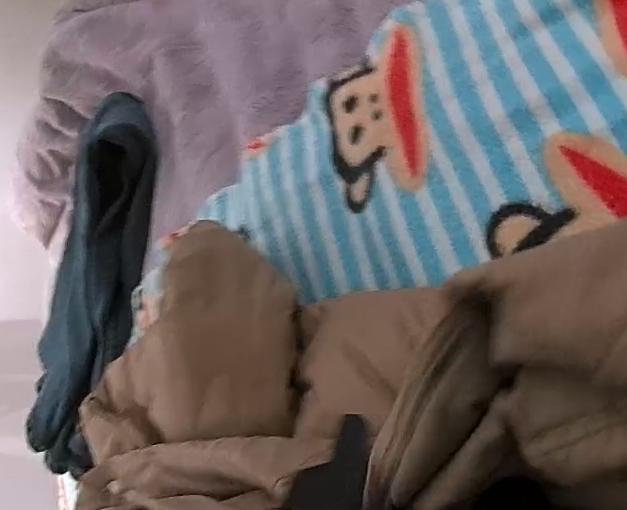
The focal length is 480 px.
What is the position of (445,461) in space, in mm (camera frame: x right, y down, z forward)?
(23, 38, 80)

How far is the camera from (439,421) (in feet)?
0.255

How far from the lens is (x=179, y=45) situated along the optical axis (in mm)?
438

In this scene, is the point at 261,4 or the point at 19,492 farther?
the point at 19,492

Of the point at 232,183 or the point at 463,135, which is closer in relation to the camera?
the point at 463,135

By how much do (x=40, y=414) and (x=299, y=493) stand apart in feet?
1.918

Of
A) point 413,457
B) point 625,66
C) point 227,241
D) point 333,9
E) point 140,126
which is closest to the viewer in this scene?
point 413,457

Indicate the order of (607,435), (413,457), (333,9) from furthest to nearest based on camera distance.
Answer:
1. (333,9)
2. (413,457)
3. (607,435)

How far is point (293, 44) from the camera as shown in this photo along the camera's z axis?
29.2 centimetres

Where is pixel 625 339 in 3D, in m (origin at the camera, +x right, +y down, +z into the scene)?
(0.042, 0.011, 0.055)

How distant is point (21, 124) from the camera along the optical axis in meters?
0.704

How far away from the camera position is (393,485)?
0.083 metres

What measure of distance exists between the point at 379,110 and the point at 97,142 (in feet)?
0.995

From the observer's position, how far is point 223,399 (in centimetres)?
18.4

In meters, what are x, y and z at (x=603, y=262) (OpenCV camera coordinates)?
(0.043, 0.000, 0.063)

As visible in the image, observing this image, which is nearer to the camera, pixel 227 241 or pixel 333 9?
pixel 227 241

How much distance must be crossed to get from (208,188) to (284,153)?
94 millimetres

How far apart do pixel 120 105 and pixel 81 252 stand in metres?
0.160

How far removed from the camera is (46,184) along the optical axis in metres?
0.710

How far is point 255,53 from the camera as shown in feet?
1.080

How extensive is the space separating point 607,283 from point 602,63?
0.391 ft

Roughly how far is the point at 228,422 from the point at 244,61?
0.262 metres

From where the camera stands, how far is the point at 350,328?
0.186 m
